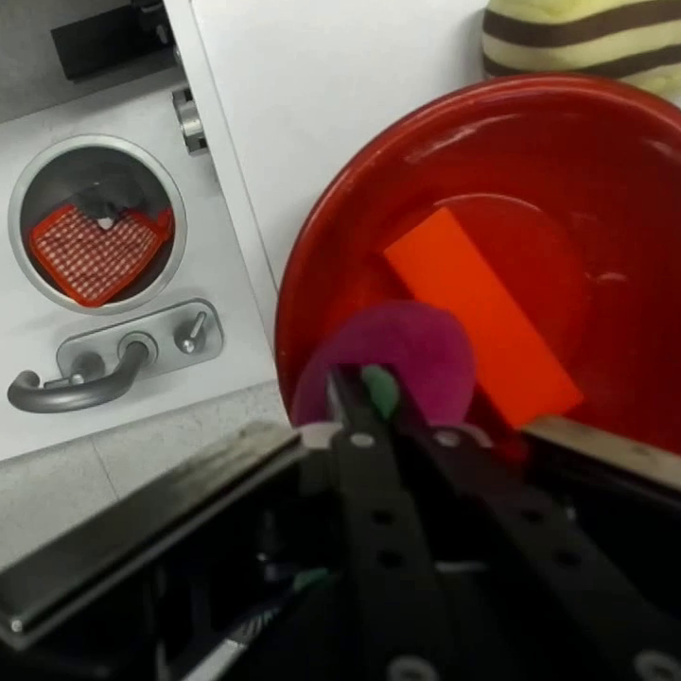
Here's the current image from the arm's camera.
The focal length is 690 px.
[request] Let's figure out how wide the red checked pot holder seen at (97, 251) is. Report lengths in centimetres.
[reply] Around 11.1 centimetres, I'd say.
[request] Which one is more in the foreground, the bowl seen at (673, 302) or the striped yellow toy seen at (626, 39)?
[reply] The striped yellow toy is closest.
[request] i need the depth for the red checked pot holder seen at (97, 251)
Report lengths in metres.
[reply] Roughly 0.647 metres.
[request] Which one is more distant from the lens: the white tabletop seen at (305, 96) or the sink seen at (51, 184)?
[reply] It's the sink.
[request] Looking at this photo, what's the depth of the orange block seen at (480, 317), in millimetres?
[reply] Somewhere near 246 millimetres.
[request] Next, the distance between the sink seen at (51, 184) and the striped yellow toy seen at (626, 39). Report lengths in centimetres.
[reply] Somewhere around 52.8 centimetres.
